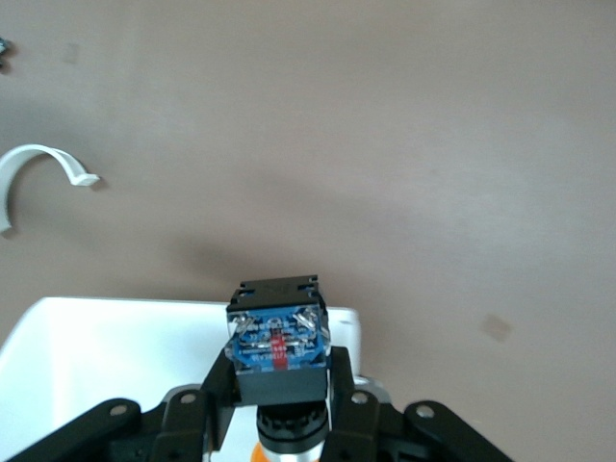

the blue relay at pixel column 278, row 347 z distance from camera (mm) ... 138
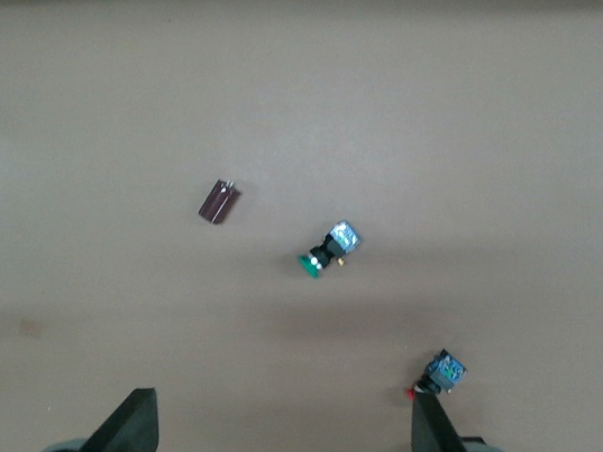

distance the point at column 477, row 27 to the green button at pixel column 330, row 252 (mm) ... 333
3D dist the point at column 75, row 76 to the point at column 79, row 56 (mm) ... 25
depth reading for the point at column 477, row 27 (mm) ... 535
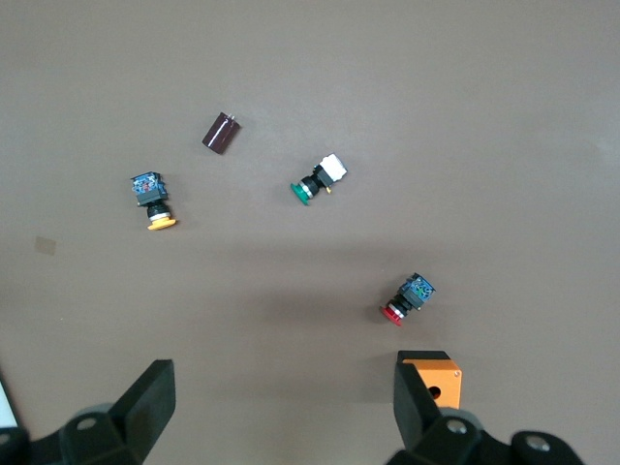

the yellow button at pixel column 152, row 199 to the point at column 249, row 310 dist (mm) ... 216
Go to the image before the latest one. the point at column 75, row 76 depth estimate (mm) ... 568
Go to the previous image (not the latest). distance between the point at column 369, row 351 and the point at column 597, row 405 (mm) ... 318
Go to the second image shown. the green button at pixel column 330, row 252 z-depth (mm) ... 542
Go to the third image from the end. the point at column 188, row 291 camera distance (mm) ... 514
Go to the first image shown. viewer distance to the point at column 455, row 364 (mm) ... 448
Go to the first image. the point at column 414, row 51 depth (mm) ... 452
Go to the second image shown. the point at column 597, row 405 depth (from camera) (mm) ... 558
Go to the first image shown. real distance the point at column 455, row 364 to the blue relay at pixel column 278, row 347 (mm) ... 380
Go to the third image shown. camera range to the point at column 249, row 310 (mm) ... 576
